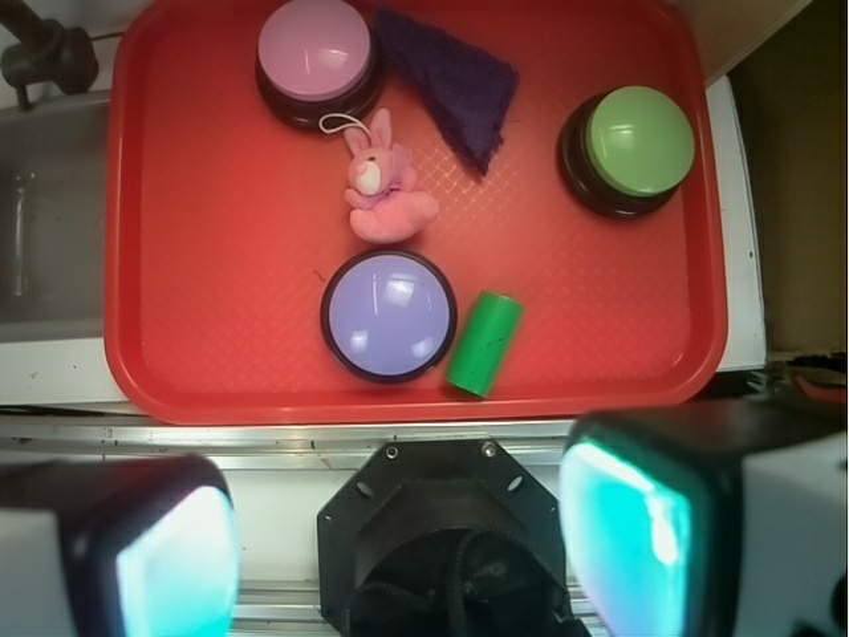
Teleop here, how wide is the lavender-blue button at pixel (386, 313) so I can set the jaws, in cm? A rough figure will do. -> approximately 8 cm
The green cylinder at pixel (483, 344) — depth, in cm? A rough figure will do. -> approximately 26 cm
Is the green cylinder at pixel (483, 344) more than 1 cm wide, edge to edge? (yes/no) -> yes
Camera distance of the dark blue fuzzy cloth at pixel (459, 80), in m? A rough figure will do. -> approximately 0.28 m
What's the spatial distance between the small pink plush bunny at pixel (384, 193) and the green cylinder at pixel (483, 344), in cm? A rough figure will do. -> approximately 11 cm
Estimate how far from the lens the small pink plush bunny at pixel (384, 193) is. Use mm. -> approximately 255 mm
